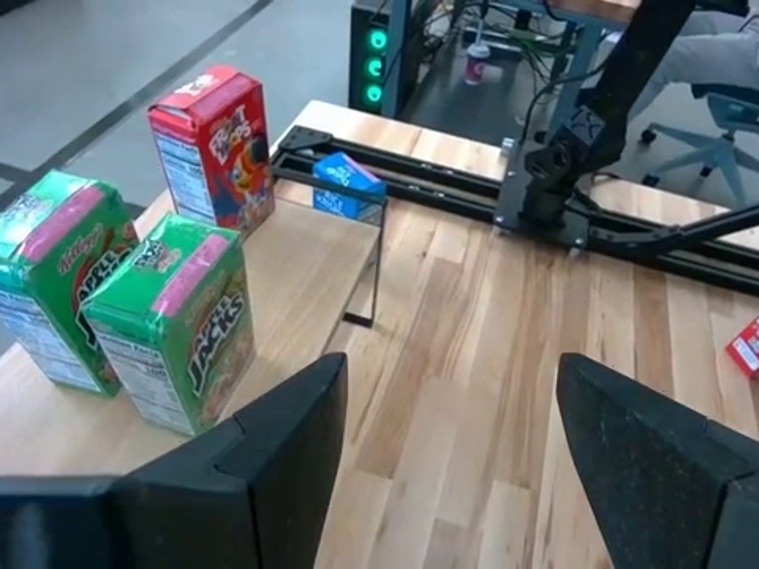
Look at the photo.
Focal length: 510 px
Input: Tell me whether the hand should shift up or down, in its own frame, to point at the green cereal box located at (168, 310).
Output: down
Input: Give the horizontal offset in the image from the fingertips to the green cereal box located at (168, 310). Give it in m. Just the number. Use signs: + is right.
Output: -0.123
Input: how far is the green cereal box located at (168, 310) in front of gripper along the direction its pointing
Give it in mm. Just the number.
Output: 119
